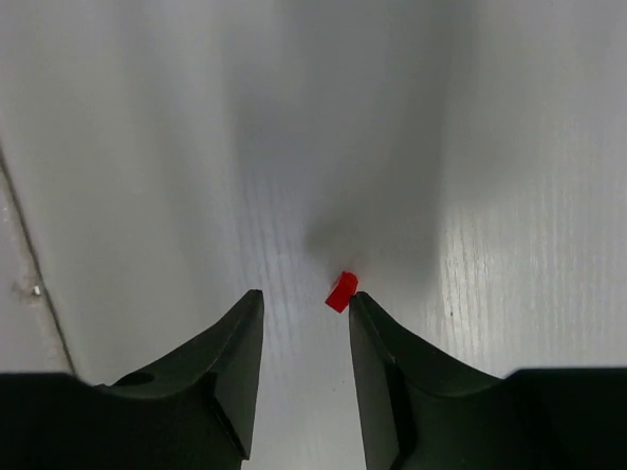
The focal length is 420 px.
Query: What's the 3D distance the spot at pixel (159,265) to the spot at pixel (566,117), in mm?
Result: ~175 mm
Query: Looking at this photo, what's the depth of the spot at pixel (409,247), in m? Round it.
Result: It's roughly 0.16 m from the lens.
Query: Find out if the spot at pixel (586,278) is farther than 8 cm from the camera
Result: yes
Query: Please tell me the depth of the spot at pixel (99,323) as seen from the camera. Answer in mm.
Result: The depth is 211 mm.
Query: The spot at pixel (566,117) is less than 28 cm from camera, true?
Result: yes
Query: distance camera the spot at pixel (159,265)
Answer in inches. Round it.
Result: The spot at pixel (159,265) sits about 8 in away.
